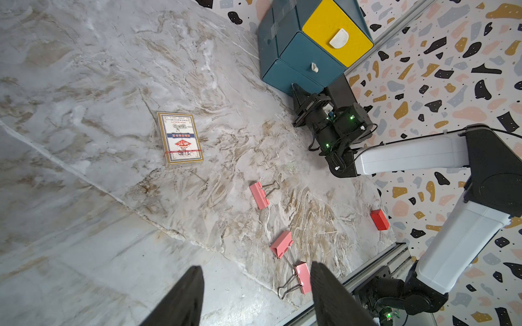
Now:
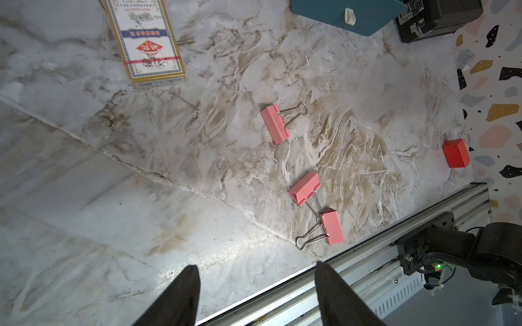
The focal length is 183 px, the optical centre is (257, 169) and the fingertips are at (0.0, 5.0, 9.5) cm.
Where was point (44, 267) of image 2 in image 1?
[66, 317]
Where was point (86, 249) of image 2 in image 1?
[108, 298]
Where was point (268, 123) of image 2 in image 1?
[254, 194]
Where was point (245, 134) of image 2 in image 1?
[239, 201]
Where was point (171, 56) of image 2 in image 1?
[196, 149]
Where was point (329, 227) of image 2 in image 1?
[302, 277]
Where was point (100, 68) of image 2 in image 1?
[145, 153]
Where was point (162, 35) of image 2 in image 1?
[191, 137]
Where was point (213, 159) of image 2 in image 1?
[216, 219]
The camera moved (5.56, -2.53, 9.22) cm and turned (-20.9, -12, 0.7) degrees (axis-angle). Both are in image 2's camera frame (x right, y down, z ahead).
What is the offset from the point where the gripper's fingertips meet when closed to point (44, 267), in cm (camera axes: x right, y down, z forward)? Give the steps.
In image 1: (66, 317)
Lens distortion: small
With the camera's turn undone = (66, 317) rotated by (20.9, 12, -0.7) degrees = (156, 217)
Parallax in x = 156 - 44 = 112 px
Pixels from centre = 156 - 257 = -101 px
Depth = (focal length × move right - pixels from centre × move ahead) / parallax = (183 × 5.56 - (-101) × 9.22) / 112 = (1017.48 - (-931.22)) / 112 = 1948.7 / 112 = 17.4 cm
Right of the camera ≈ -20.4 cm
Down from the camera ≈ 8.7 cm
Offset = (right, down, depth) - fingertips = (-20.4, 8.7, 17.4) - (0.0, 5.0, 9.5) = (-20.4, 3.7, 7.9) cm
Is that point where the fingertips would close? no
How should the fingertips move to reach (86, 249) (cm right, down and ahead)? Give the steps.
In image 1: (108, 298)
Lens distortion: small
With the camera's turn undone = (108, 298) rotated by (20.9, 12, -0.7) degrees = (180, 208)
Parallax in x = 180 - 86 = 94 px
Pixels from centre = 180 - 257 = -77 px
Depth = (focal length × move right - pixels from centre × move ahead) / parallax = (183 × 5.56 - (-77) × 9.22) / 94 = (1017.48 - (-709.94)) / 94 = 1727.42 / 94 = 18.4 cm
Right of the camera ≈ -17.3 cm
Down from the camera ≈ 7.5 cm
Offset = (right, down, depth) - fingertips = (-17.3, 7.5, 18.4) - (0.0, 5.0, 9.5) = (-17.3, 2.5, 8.9) cm
Is that point where the fingertips would close? no
